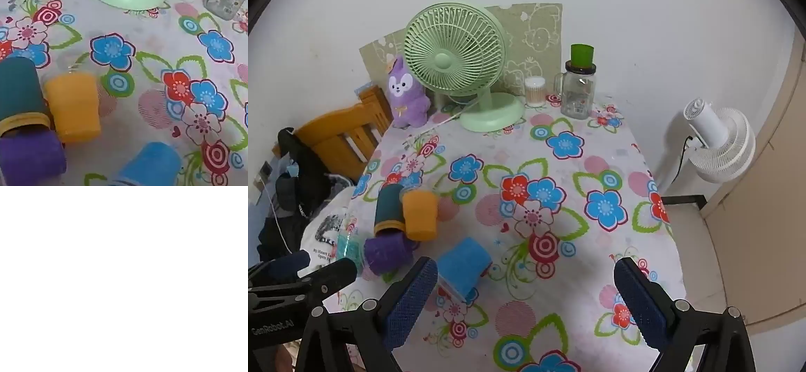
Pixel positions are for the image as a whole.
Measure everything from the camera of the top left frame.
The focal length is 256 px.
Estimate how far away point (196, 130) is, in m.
0.363
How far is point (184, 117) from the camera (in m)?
0.370
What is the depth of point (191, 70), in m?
0.415
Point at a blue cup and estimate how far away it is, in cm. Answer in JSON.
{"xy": [143, 179], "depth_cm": 25.1}
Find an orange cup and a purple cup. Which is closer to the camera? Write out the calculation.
Orange cup: at (73, 106), depth: about 29.1 cm
Purple cup: at (29, 164), depth: about 25.3 cm
Depths: 25.3 < 29.1
Closer to the camera: purple cup
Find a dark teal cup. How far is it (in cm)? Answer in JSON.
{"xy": [16, 96], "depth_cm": 28.9}
